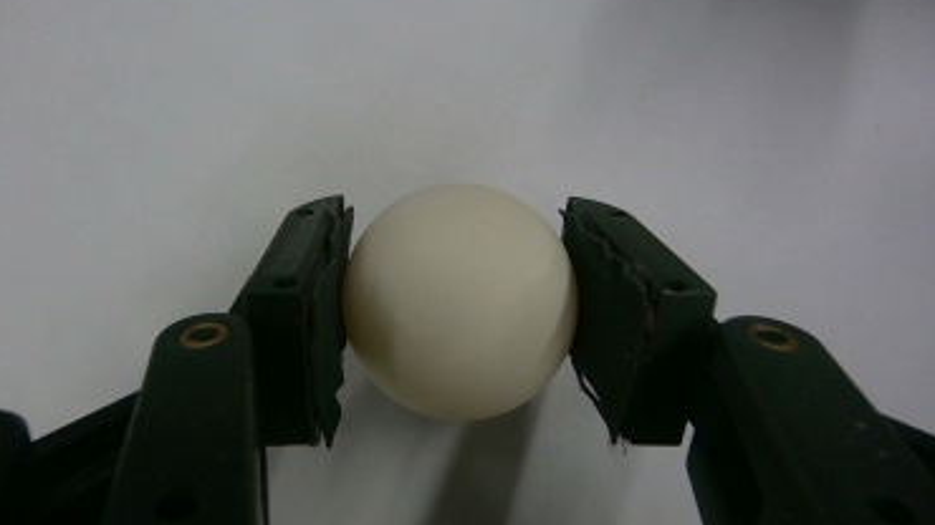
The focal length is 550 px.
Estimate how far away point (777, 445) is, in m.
0.048
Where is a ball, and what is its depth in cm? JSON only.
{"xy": [458, 296], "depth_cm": 7.0}
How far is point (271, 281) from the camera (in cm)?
7.0
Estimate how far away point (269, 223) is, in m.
0.139
